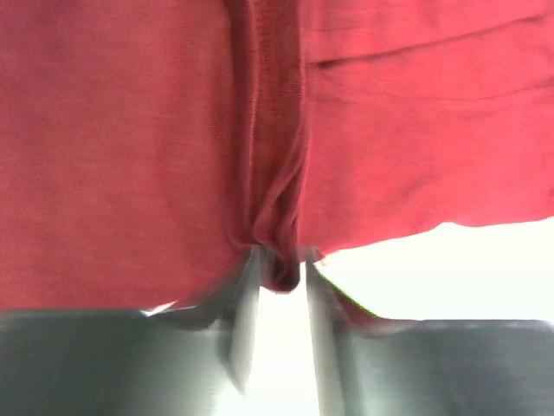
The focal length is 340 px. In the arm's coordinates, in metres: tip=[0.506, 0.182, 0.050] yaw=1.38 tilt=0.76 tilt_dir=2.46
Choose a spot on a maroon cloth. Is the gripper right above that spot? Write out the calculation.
Maroon cloth: pixel (179, 133)
Spot straight below the gripper: (267, 244)
Gap right in the picture ~ -0.035 m
Gap up in the picture ~ 0.051 m
Picture right, in the arm's axes = (cos(yaw), sin(yaw)) = (cos(1.38), sin(1.38)) = (0.190, 0.982)
Picture up, in the arm's axes = (-sin(yaw), cos(yaw)) = (-0.982, 0.190)
Move = gap right * picture right + gap up * picture up = -0.035 * (0.190, 0.982) + 0.051 * (-0.982, 0.190) = (-0.057, -0.025) m
Target = tip + move = (0.506, 0.182) + (-0.057, -0.025) = (0.449, 0.157) m
Distance to move = sqrt((-0.057)**2 + (-0.025)**2) = 0.062 m
Lined up (within 0.02 m)? 0.062 >= 0.02, so no
